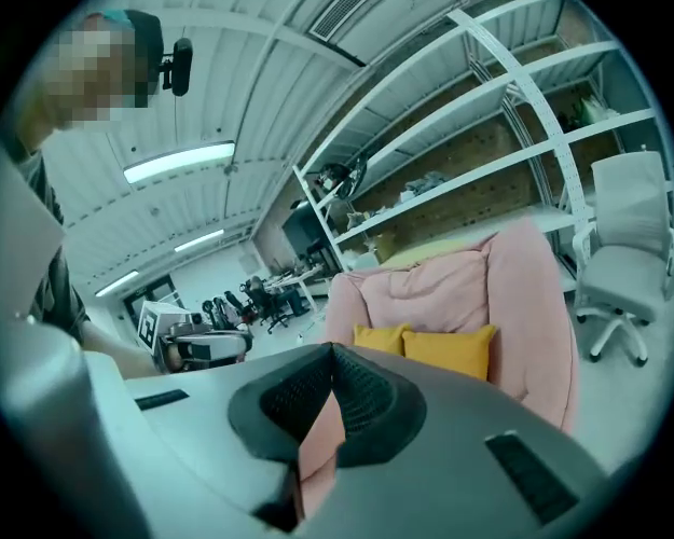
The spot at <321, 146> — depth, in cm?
Approx. 131.3 cm.

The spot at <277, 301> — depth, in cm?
Approx. 309.5 cm.

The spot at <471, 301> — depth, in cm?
Approx. 31.1 cm.

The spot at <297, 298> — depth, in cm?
Approx. 338.9 cm.

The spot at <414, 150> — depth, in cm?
Approx. 118.5 cm.

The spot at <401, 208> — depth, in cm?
Approx. 112.9 cm.

